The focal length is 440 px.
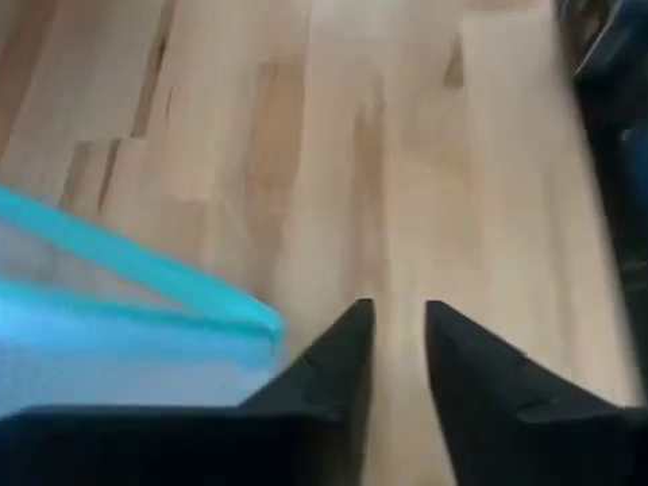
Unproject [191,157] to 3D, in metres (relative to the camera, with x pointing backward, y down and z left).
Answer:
(-0.246, -0.047, 0.072)

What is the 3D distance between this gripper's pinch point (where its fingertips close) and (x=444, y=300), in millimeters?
92

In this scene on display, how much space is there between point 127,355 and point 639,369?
22.0cm

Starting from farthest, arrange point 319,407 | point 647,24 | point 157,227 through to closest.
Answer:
1. point 157,227
2. point 647,24
3. point 319,407

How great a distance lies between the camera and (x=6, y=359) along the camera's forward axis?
20.9 centimetres

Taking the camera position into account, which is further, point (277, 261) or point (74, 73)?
point (74, 73)

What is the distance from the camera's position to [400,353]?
0.618ft

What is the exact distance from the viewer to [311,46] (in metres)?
0.261

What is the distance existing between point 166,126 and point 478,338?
229 millimetres

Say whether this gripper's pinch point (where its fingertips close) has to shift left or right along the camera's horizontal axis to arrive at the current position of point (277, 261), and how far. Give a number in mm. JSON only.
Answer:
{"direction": "left", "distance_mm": 41}

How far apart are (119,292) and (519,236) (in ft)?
0.639

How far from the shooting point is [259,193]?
0.755 ft

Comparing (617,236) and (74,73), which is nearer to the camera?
(617,236)

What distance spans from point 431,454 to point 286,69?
0.705ft

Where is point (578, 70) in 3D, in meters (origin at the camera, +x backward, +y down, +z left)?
(-0.202, -0.084, -0.123)

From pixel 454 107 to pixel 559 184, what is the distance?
2.66 inches

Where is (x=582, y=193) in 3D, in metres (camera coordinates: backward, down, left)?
(-0.199, -0.024, -0.124)

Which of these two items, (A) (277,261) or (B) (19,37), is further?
(B) (19,37)

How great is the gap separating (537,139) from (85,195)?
0.795 ft

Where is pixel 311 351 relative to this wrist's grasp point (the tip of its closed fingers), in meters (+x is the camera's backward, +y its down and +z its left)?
(0.031, -0.001, 0.021)

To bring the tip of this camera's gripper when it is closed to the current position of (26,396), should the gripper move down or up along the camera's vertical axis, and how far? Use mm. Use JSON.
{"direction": "down", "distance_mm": 48}

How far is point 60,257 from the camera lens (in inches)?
9.32

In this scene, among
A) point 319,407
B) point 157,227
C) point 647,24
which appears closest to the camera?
point 319,407

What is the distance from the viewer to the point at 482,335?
0.082 m

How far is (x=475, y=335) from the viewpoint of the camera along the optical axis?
8.2cm

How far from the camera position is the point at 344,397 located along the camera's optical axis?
0.199 ft

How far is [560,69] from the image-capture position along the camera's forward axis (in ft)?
0.740
